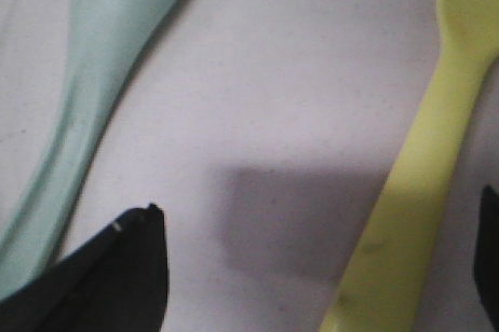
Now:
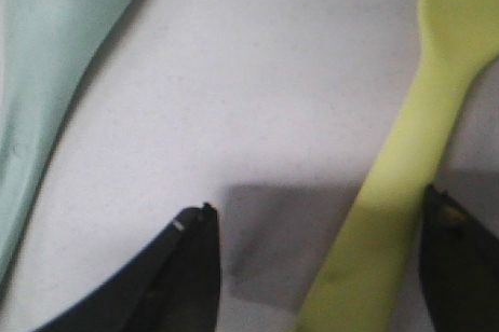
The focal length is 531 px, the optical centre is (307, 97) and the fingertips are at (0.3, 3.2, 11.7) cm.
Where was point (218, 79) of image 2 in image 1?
[255, 64]
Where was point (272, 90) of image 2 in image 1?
[303, 74]
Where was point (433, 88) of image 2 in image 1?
[452, 75]
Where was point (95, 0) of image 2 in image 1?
out of view
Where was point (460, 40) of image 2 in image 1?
[475, 32]
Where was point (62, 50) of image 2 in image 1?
[119, 36]
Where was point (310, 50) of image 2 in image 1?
[338, 39]
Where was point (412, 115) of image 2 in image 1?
[434, 100]
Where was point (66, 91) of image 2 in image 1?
[121, 73]
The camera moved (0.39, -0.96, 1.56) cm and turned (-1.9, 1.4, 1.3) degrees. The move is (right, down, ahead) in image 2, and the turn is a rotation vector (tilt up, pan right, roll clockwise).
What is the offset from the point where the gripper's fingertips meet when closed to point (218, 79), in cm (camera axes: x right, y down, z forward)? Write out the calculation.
In image 1: (255, 64)
Lens distortion: small
Without the rotation = (255, 64) rotated by (1.9, -1.4, -1.3) degrees = (241, 48)
Disparity in y = 48 − 79 = -31 px
Pixels from centre = 48 − 97 = -49 px
Depth = (focal length × move down − pixels from centre × move ahead) / disparity = (531 × (-0.96) − (-49) × 1.56) / (-31) = (-509.76 − (-76.44)) / (-31) = -433.32 / (-31) = 14.0 cm
Right of the camera = (x − centre x) × depth / focal length = (218 − 307) × 14.0 / 531 = -2.3 cm
Down from the camera = (y − centre y) × depth / focal length = (79 − 97) × 14.0 / 531 = -0.5 cm
Offset = (right, down, depth) − fingertips = (-2.3, -0.5, 14.0) − (0.3, 3.2, 11.7) = (-2.6, -3.7, 2.3) cm
Between the fingers? no
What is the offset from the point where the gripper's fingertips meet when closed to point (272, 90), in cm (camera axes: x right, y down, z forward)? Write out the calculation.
In image 1: (303, 74)
Lens distortion: small
Without the rotation = (303, 74) rotated by (1.9, -1.4, -1.3) degrees = (289, 57)
Disparity in y = 57 − 90 = -33 px
Pixels from centre = 57 − 97 = -40 px
Depth = (focal length × move down − pixels from centre × move ahead) / disparity = (531 × (-0.96) − (-40) × 1.56) / (-33) = (-509.76 − (-62.4)) / (-33) = -447.36 / (-33) = 13.6 cm
Right of the camera = (x − centre x) × depth / focal length = (272 − 307) × 13.6 / 531 = -0.9 cm
Down from the camera = (y − centre y) × depth / focal length = (90 − 97) × 13.6 / 531 = -0.2 cm
Offset = (right, down, depth) − fingertips = (-0.9, -0.2, 13.6) − (0.3, 3.2, 11.7) = (-1.2, -3.4, 1.9) cm
Between the fingers? no
